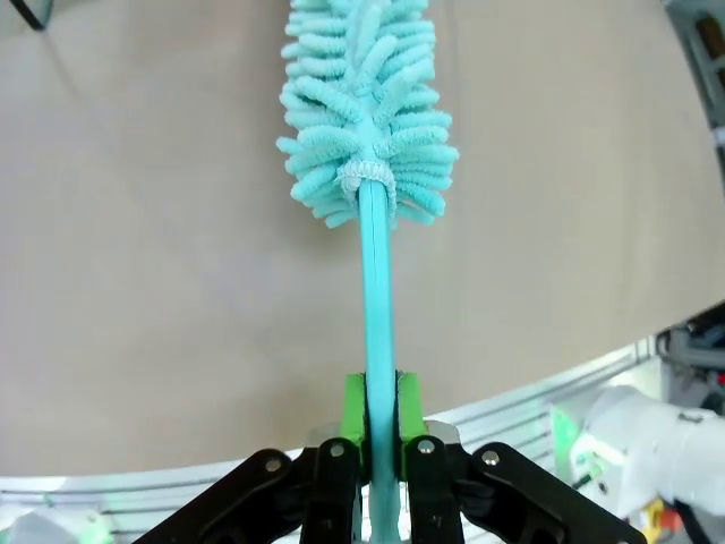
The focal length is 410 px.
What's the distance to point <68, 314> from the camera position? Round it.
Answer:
0.25 m
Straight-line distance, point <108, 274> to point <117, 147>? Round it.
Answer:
0.10 m
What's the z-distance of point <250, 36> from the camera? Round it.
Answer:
0.29 m
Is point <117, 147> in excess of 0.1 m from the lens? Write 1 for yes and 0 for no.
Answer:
1
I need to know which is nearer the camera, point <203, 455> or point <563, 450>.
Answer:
point <203, 455>
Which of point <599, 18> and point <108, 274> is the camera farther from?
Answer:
point <599, 18>
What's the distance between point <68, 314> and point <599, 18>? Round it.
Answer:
0.63 m
